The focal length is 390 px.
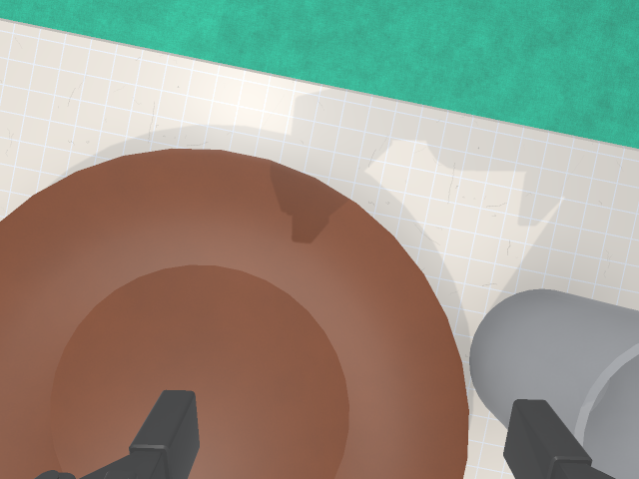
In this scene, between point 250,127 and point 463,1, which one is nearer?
point 250,127

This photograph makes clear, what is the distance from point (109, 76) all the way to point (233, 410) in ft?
0.60

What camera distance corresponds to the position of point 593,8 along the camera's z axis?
1038 mm

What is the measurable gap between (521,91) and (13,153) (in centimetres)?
114.5

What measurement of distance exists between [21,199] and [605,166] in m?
0.30

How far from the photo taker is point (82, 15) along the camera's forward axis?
1035mm

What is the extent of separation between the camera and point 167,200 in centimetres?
19.0

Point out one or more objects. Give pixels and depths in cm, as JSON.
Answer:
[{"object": "plate", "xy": [224, 322], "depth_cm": 20.0}, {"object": "mug", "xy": [565, 369], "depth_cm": 13.4}]

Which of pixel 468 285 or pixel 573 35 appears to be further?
pixel 573 35

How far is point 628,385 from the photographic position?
190mm

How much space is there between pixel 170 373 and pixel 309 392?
0.235 ft

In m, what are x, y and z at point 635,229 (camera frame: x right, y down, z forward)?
(0.164, -0.005, 0.204)

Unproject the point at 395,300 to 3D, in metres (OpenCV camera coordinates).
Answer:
(0.037, 0.030, 0.190)

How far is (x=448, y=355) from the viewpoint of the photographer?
18.7 centimetres

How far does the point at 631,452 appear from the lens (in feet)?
0.56

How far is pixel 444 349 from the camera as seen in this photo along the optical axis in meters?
0.19

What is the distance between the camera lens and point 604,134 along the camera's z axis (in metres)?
1.04
